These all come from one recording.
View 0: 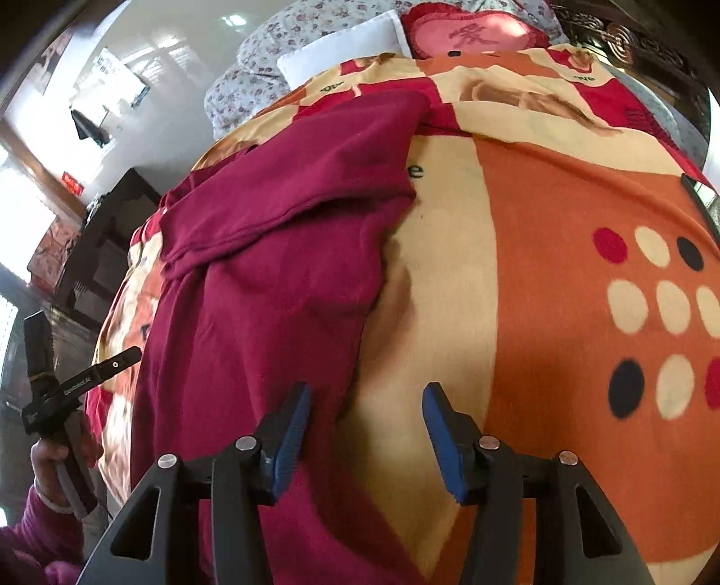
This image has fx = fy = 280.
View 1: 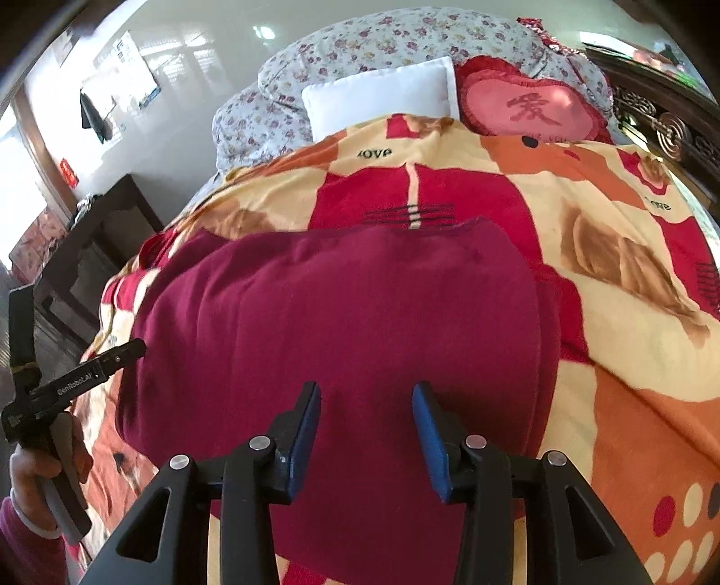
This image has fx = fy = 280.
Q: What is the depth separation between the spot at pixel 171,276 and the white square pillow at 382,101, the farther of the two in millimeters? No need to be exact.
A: 258mm.
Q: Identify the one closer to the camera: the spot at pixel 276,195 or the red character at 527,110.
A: The spot at pixel 276,195.
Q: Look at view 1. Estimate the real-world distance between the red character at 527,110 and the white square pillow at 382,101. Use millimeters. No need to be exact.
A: 345mm.
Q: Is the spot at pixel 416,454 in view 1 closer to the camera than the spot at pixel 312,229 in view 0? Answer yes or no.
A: Yes.
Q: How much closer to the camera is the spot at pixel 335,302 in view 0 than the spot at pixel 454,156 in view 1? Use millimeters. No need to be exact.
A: 152mm.
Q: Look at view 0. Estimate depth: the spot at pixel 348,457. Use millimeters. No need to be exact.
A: 139mm.
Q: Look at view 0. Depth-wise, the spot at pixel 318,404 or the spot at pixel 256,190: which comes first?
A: The spot at pixel 318,404.
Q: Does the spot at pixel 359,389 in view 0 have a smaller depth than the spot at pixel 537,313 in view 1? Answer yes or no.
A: No.
